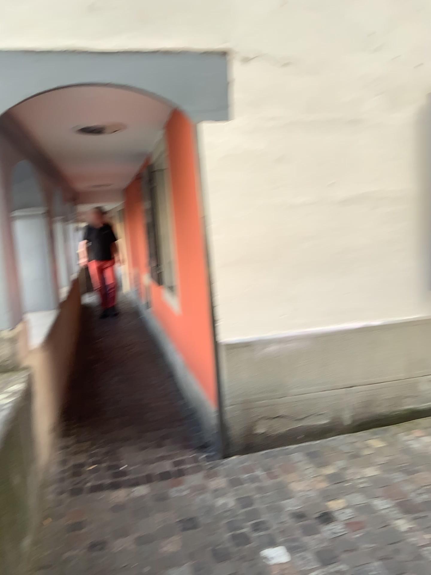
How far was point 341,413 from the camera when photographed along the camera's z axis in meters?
3.08

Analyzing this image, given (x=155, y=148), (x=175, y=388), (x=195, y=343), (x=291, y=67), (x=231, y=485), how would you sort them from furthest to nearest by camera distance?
(x=155, y=148)
(x=175, y=388)
(x=195, y=343)
(x=291, y=67)
(x=231, y=485)

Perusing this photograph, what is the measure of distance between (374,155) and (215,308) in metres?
1.37

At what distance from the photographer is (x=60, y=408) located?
373 centimetres

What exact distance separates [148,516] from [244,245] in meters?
1.55

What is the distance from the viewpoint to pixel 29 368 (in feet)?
8.52

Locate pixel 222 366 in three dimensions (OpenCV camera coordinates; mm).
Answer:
(35, 476, 2842)

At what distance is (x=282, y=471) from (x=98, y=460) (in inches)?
44.4

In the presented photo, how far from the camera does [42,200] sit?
15.8 ft

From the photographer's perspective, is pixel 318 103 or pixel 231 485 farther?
pixel 318 103

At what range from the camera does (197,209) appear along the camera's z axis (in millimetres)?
2842

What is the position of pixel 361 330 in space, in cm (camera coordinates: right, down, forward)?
(92, 28, 305)

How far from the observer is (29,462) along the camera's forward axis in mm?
2383

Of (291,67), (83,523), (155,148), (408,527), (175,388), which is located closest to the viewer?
(408,527)

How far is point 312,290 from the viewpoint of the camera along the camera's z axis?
9.73 ft

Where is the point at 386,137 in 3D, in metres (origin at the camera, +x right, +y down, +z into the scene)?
(1.05, -0.92, 2.97)

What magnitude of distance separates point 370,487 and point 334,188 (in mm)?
1701

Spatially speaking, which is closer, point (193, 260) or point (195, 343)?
point (193, 260)

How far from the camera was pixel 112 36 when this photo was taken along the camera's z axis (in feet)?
8.41

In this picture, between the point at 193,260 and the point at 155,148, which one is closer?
the point at 193,260

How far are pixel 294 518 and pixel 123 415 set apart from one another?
175 cm

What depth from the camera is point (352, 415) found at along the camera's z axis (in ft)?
10.2

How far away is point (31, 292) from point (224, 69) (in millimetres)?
2857
